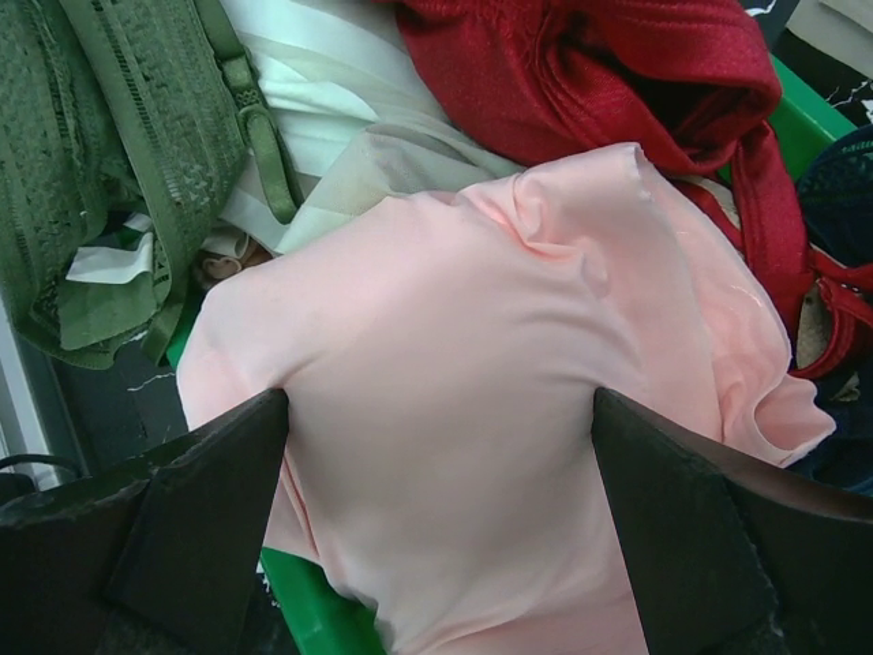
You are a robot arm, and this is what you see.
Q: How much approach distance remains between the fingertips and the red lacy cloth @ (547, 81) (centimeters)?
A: 4.6
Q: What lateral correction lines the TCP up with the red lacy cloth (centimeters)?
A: 2.7 right
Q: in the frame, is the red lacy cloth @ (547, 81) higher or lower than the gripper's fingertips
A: higher
